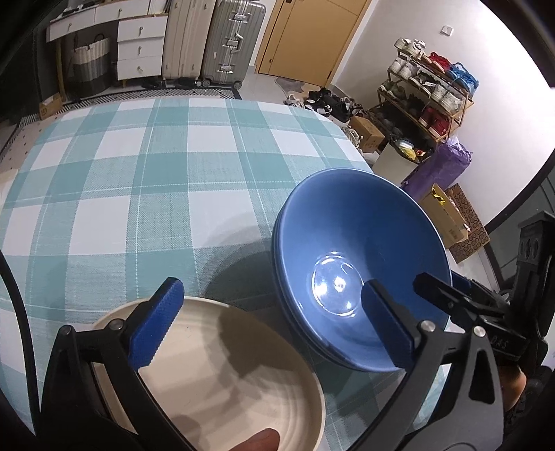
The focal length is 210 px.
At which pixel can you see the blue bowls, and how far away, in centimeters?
[347,243], 22.4 centimeters

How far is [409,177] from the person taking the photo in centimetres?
144.9

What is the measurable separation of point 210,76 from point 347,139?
1.59m

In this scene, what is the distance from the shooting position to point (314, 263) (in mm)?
207

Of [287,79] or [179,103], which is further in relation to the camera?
[287,79]

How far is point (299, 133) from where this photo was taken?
1.508ft

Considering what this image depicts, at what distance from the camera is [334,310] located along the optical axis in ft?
0.62

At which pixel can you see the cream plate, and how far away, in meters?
(242, 392), 0.151 meters

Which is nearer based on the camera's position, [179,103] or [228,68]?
[179,103]

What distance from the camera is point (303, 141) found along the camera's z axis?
0.45m

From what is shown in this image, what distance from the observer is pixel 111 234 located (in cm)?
20.8

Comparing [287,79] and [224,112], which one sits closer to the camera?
[224,112]

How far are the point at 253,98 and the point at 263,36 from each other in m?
1.00

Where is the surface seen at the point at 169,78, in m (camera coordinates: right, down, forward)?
(-0.878, -1.180, 1.394)

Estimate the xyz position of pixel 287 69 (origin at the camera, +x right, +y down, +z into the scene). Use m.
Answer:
(0.207, -1.826, 2.184)

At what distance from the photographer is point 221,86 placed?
161.5cm

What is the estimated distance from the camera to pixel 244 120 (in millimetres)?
426

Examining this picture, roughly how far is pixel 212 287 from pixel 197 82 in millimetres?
1890

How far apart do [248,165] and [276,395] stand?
0.33 m
